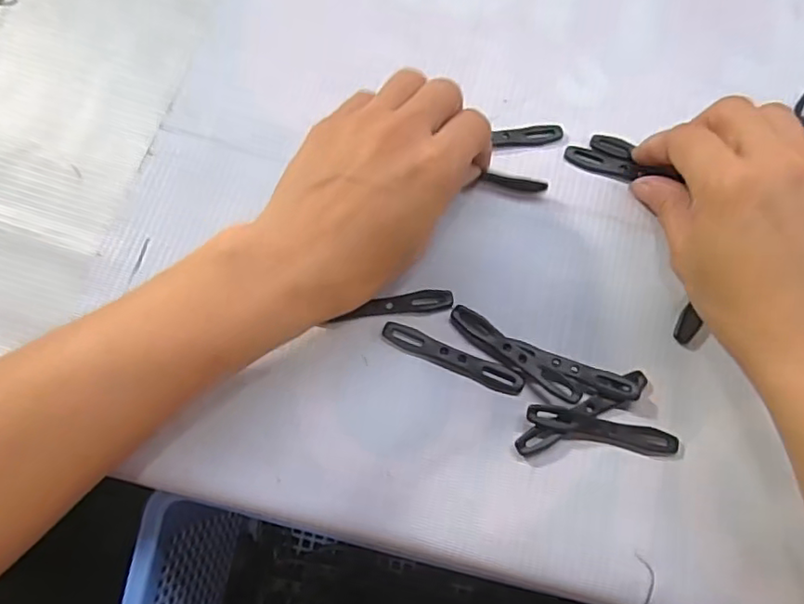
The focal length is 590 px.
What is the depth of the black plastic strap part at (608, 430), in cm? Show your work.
Opposite edges: (530, 422), (678, 439)
Physical span ≈ 6.7 cm
Apparent span = sqrt((678 - 530)^2 + (439 - 422)^2) = 149 px
Depth = focal length * physical span / apparent span = 590 * 6.7 / 149 = 26.5 cm
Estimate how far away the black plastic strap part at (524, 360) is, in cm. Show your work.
Opposite edges: (451, 311), (577, 402)
Physical span ≈ 7.2 cm
Apparent span = sqrt((577 - 451)^2 + (402 - 311)^2) = 155 px
Depth = focal length * physical span / apparent span = 590 * 7.2 / 155 = 27.4 cm
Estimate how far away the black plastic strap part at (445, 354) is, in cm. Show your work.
Opposite edges: (383, 328), (522, 388)
Physical span ≈ 7.0 cm
Apparent span = sqrt((522 - 383)^2 + (388 - 328)^2) = 151 px
Depth = focal length * physical span / apparent span = 590 * 7.0 / 151 = 27.4 cm
